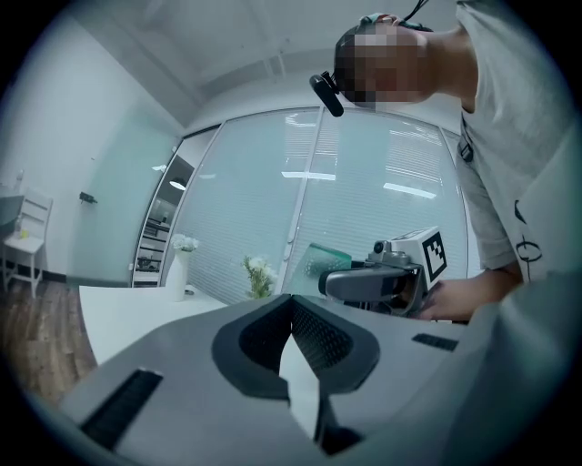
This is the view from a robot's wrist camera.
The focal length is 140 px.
How much is the distance from the surface at (273, 207) to the surface at (292, 177)?
About 22.3 centimeters.
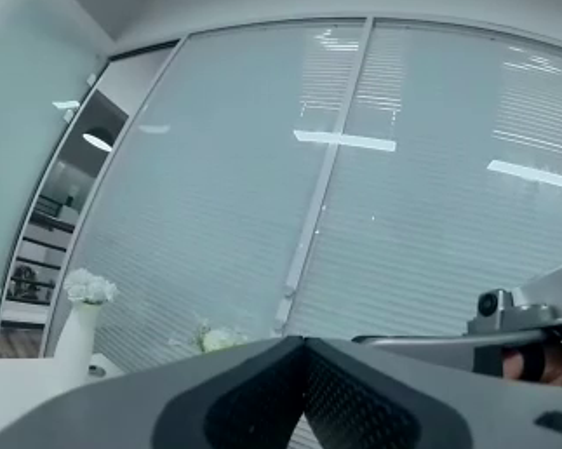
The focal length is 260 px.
How much is the distance from the surface at (220, 298) to the surface at (406, 0)?
About 144.4 centimeters.
